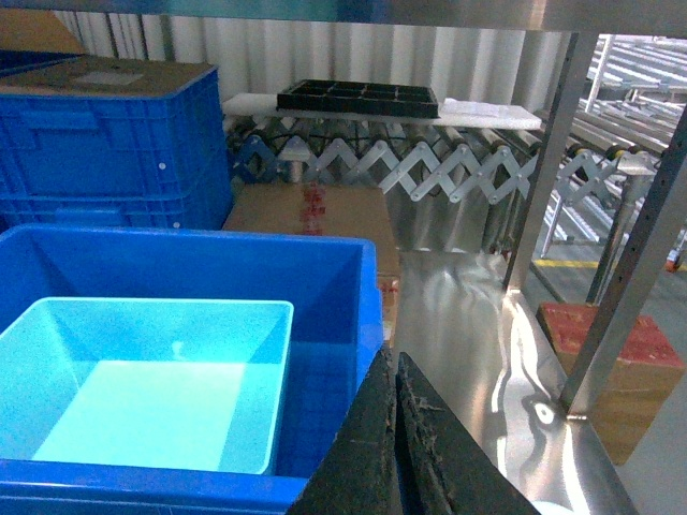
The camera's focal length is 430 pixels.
| the spot at [126, 373] camera distance | 22.3 inches |
| metal post (x, y) | [623, 290] |
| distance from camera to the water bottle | no water bottle in view |
| the spot at [339, 445] camera range | 2.8 inches |
| the red-topped box z-depth | 39.3 inches |
